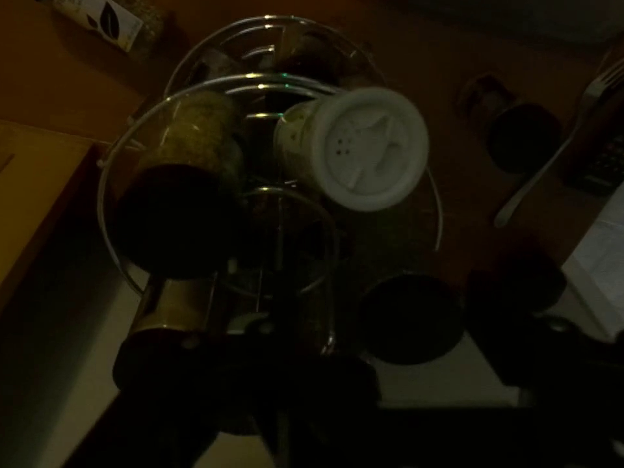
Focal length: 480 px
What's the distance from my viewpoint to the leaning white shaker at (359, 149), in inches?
6.7 inches

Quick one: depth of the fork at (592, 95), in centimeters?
39.4 centimeters

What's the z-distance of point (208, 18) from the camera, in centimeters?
34.8 centimeters

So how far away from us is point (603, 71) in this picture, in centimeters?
38.3 centimeters

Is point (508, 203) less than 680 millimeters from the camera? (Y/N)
Y

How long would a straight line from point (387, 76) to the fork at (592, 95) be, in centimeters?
16.8 centimeters

